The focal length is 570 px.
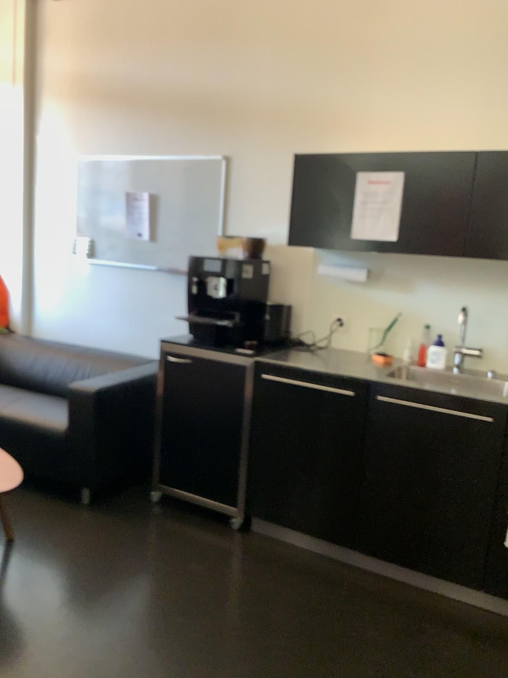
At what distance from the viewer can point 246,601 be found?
2.30 m

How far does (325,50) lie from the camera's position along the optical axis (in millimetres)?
3010

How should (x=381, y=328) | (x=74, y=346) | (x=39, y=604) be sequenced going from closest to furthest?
(x=39, y=604) → (x=381, y=328) → (x=74, y=346)

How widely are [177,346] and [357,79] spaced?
5.44 ft

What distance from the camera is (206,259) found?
313cm

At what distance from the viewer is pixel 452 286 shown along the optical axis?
9.28 ft

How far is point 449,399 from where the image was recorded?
90.1 inches

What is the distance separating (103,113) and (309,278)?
1.81m

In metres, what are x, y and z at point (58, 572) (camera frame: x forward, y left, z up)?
(2.40, 0.83, -0.99)

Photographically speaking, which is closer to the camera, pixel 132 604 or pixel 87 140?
pixel 132 604

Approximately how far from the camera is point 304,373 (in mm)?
2602

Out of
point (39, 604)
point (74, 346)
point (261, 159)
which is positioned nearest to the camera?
point (39, 604)

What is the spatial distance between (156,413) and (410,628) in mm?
1583

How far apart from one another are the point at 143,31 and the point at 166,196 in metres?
1.02

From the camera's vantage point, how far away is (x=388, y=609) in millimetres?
2324

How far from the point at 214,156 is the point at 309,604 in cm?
244

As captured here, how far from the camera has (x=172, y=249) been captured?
3.59 metres

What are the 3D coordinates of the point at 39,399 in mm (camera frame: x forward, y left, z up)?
(3293, 1239, -362)

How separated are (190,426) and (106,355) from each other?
4.12ft

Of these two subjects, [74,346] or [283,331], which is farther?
[74,346]

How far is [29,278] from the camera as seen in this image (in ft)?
13.9

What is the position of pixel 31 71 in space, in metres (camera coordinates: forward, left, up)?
(4.01, 1.57, 1.86)

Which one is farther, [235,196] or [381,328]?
[235,196]
